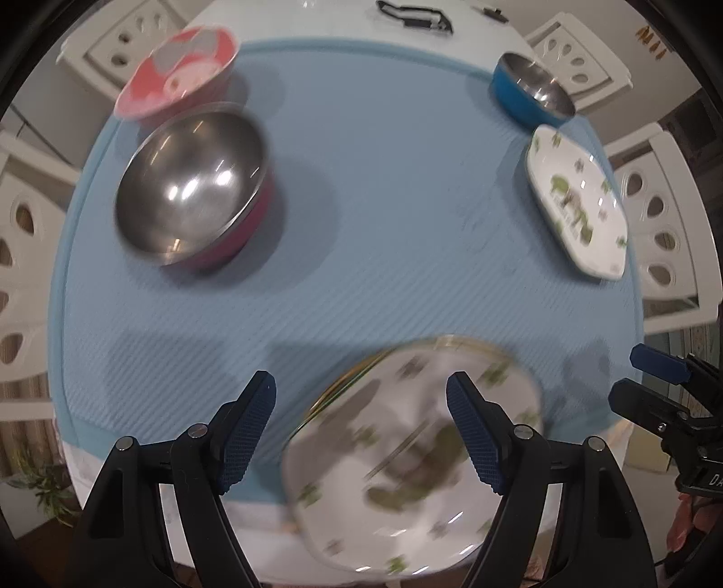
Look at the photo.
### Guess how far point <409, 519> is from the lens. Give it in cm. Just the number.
17.2

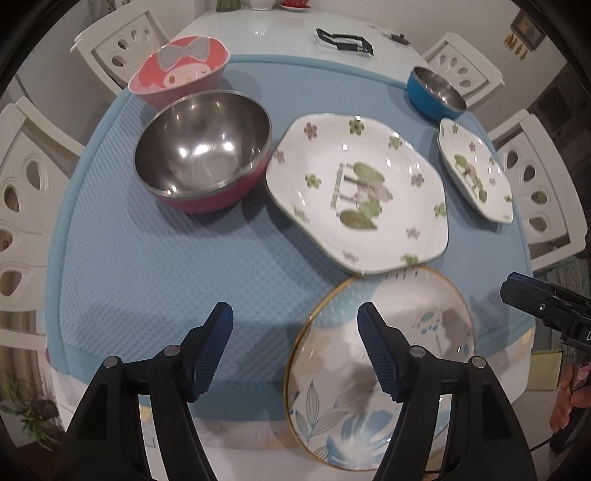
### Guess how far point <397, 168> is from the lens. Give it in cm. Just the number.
23.8

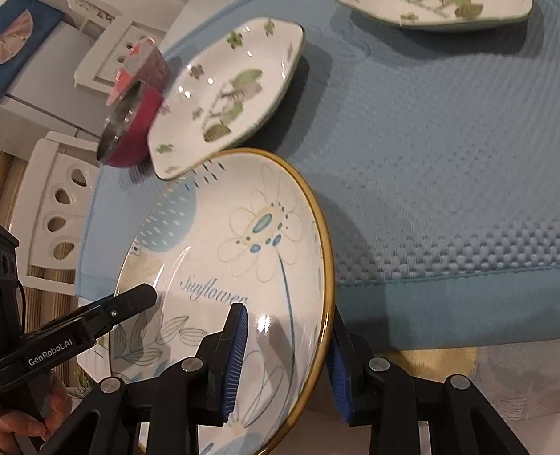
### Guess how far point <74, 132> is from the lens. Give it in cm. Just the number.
84.4

